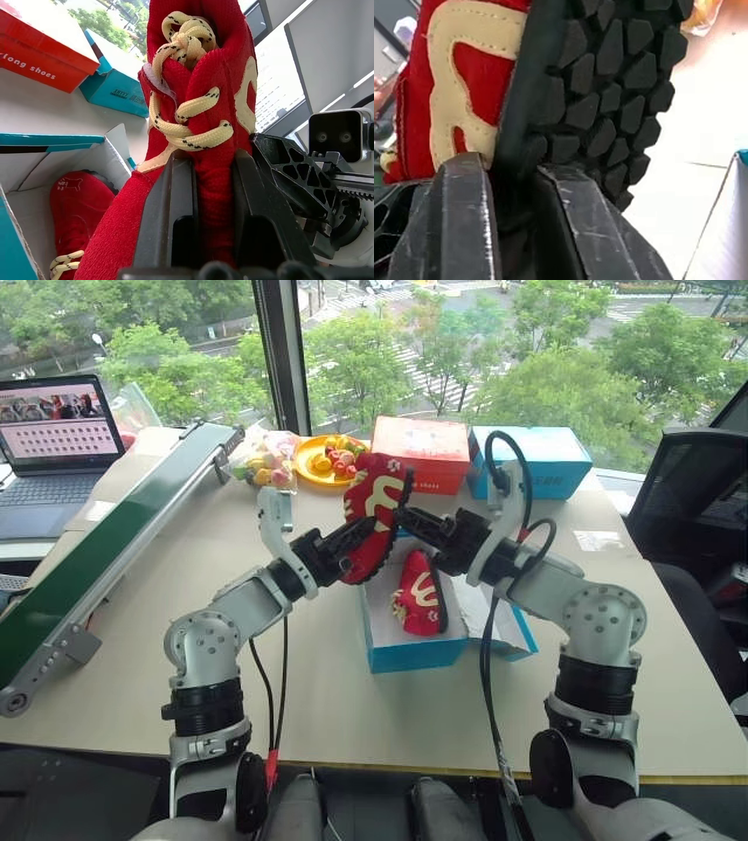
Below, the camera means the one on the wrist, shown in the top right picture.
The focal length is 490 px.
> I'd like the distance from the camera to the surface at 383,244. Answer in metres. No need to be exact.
Approximately 0.12 metres.
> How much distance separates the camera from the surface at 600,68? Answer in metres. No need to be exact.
Approximately 0.11 metres.
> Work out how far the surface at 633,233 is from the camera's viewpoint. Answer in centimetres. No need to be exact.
Approximately 7 centimetres.
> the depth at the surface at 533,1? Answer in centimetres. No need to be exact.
Approximately 10 centimetres.
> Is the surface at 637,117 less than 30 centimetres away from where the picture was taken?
Yes.
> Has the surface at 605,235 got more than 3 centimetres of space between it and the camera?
Yes.
